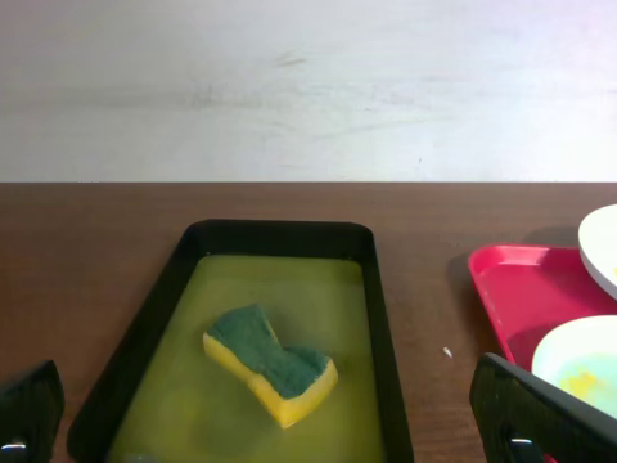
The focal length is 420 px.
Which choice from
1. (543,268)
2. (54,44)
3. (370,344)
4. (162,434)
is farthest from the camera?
(54,44)

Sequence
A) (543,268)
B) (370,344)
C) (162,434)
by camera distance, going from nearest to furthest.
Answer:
1. (162,434)
2. (370,344)
3. (543,268)

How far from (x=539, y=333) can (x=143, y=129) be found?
535 mm

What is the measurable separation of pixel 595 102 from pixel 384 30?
29.2cm

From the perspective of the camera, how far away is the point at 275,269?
423 millimetres

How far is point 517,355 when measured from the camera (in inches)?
13.06

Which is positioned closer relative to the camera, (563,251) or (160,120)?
(563,251)

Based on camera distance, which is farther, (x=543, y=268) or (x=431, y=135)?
(x=431, y=135)

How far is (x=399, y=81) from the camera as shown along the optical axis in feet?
1.82

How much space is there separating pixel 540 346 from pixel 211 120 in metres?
0.47

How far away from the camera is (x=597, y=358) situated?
329 millimetres

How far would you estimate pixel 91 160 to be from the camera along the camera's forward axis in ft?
1.99

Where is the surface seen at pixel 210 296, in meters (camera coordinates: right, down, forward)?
(-0.092, 0.061, 0.384)

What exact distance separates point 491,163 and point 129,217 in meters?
0.50

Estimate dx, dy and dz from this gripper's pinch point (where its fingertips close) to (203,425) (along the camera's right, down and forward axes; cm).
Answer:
(-5.9, 9.3, 17.3)

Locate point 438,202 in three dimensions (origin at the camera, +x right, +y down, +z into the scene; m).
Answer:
(0.170, -0.038, 0.566)

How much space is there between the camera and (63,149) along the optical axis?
1.957ft

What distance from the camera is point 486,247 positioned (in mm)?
441

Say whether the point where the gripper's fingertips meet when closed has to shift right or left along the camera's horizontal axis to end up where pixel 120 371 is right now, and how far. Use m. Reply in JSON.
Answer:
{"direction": "left", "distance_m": 0.119}

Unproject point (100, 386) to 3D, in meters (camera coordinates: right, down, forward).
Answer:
(-0.130, 0.097, 0.249)

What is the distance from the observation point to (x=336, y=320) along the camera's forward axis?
0.36m

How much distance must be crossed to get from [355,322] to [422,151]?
330 millimetres

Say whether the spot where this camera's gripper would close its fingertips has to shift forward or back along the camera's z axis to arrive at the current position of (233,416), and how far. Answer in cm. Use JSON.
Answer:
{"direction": "forward", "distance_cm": 18.0}

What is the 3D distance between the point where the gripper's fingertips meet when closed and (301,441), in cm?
19.4

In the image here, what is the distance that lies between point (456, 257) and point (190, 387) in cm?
30.0

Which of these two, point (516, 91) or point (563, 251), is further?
point (516, 91)

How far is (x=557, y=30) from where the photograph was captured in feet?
1.73
